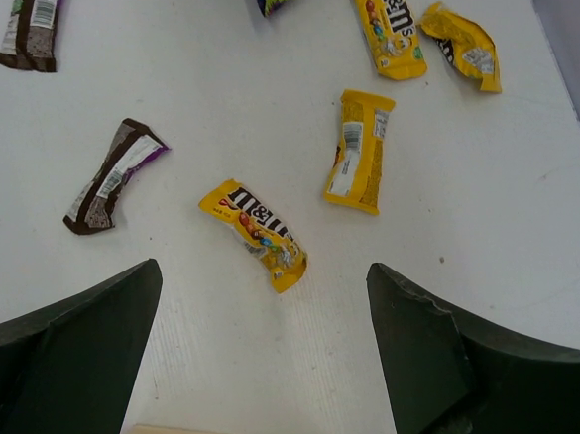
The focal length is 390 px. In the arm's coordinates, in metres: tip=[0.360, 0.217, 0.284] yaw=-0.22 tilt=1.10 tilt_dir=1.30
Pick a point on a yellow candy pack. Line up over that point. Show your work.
Yellow candy pack: at (386, 15)
Where the gripper would land: (247, 297)
Gap right in the image ≈ 0.151 m
Gap up in the image ≈ 0.321 m
Image right, in the arm's axes = (cos(yaw), sin(yaw)) = (cos(-0.22), sin(-0.22)) = (0.976, -0.218)
Image up, in the arm's axes = (-sin(yaw), cos(yaw)) = (0.218, 0.976)
Move = gap right × image right + gap up × image up = 0.151 × (0.976, -0.218) + 0.321 × (0.218, 0.976) = (0.217, 0.280) m
New position = tip + move = (0.360, 0.217) + (0.217, 0.280) = (0.577, 0.497) m
Length of the move = √(0.217² + 0.280²) = 0.354 m
Lined up already (within 0.02 m)? 0.354 ≥ 0.02, so no
